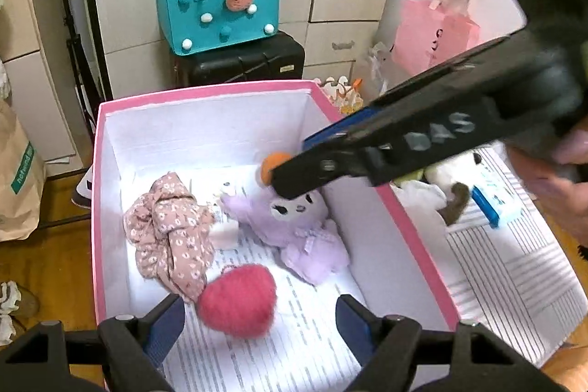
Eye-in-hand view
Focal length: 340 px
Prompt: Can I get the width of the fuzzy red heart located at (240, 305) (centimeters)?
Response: It's about 5.9 centimeters across.

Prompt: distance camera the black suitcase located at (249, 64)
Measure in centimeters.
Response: 80.1 centimeters.

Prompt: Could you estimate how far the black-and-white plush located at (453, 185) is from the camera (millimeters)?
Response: 327 millimeters or so.

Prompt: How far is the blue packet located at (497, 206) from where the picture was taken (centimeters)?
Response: That's 35.3 centimeters.

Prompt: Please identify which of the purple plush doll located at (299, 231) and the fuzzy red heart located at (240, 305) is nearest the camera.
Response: the fuzzy red heart

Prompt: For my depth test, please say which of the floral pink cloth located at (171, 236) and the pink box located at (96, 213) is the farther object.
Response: That would be the floral pink cloth.

